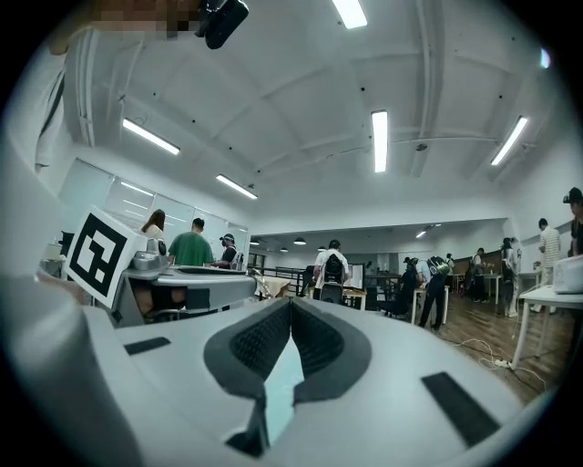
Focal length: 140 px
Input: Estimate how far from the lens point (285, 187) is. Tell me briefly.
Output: 4.34 m or so.
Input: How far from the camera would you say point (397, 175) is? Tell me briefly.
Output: Depth: 2.89 m.
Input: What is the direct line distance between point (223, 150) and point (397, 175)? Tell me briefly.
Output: About 4.40 m apart.
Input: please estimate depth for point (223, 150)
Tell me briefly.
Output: Its depth is about 2.83 m.
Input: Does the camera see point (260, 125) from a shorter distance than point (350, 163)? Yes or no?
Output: yes
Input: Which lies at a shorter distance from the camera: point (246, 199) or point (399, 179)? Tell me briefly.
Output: Point (399, 179) sits closer.
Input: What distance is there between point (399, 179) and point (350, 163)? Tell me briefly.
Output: Estimated: 1.37 m.
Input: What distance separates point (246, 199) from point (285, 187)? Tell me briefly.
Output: The distance is about 1.53 m.
